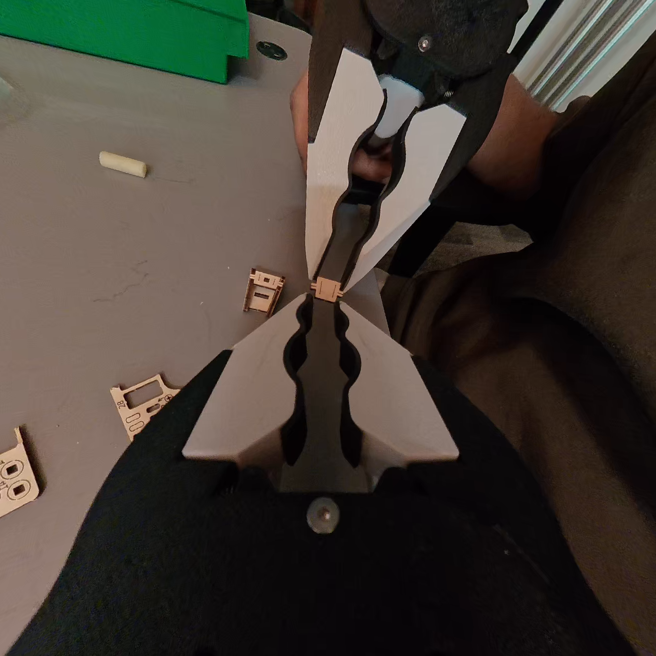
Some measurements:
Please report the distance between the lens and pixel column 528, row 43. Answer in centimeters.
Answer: That's 47.8 cm.
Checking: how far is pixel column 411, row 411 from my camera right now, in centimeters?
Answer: Its depth is about 7.5 cm.
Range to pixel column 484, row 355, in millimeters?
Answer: About 199 mm from the camera.
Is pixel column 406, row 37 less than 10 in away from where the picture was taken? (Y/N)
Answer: Y
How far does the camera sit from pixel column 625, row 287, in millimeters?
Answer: 133 mm.
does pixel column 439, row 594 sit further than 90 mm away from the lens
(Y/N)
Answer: N
